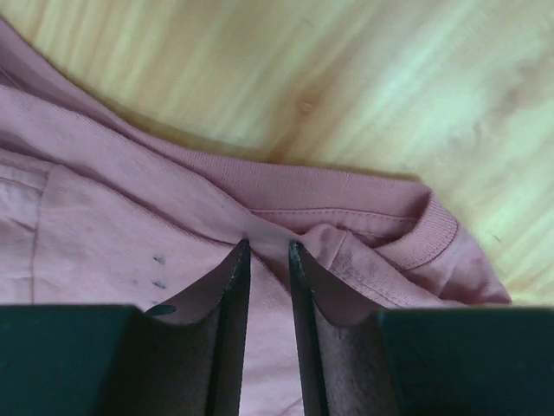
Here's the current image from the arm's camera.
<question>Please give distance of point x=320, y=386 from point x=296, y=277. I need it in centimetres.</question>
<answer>Approximately 4.9 cm.</answer>
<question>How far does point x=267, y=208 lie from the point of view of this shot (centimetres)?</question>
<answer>About 14.0 cm from the camera.</answer>
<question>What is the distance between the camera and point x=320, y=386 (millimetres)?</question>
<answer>It's 66 mm away.</answer>
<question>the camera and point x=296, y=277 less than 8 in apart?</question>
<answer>yes</answer>
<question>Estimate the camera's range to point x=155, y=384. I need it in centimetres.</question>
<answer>Around 3.9 cm.</answer>
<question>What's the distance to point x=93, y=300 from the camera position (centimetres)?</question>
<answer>Close to 17.6 cm.</answer>
